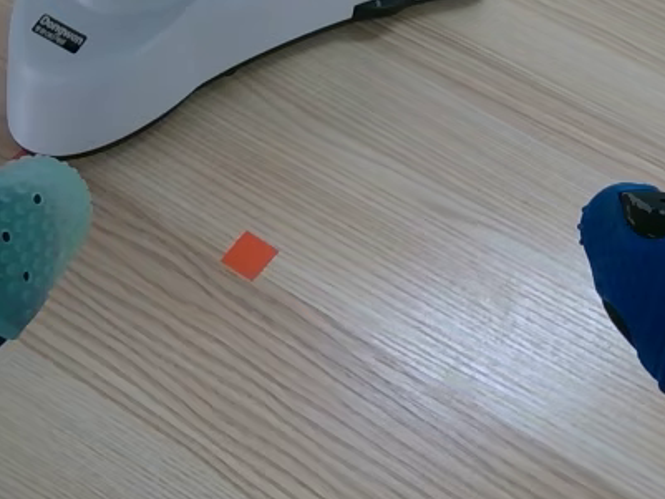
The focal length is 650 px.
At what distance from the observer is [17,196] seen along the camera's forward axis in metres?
0.099

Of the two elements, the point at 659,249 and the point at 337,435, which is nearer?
the point at 659,249

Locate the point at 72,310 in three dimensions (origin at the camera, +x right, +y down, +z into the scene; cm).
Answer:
(-11.2, 2.6, 29.2)

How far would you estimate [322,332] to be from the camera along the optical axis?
0.297m

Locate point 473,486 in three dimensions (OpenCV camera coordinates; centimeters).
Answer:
(5.9, 9.8, 27.4)

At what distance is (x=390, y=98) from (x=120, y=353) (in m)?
0.190

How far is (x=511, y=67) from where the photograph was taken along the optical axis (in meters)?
0.374

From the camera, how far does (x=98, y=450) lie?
269mm

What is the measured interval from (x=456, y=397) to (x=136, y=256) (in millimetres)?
157

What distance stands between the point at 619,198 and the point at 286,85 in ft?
0.906

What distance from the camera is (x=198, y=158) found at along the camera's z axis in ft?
1.080

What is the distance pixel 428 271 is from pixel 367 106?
0.329 feet

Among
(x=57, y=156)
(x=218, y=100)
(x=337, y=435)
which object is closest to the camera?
(x=337, y=435)

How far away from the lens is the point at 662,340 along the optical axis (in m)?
0.093

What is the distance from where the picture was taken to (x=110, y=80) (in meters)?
0.286

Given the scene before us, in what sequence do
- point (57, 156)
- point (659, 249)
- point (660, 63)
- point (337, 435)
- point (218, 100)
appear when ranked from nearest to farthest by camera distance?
point (659, 249), point (337, 435), point (57, 156), point (218, 100), point (660, 63)

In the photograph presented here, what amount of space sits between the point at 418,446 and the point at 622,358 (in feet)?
0.353

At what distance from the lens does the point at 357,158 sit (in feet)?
1.107

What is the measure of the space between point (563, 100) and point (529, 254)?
0.107m

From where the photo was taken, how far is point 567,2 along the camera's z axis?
0.401 m

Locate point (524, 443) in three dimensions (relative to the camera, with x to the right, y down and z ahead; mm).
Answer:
(83, 84, 283)

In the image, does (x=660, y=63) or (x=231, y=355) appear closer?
(x=231, y=355)

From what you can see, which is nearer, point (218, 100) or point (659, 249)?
point (659, 249)
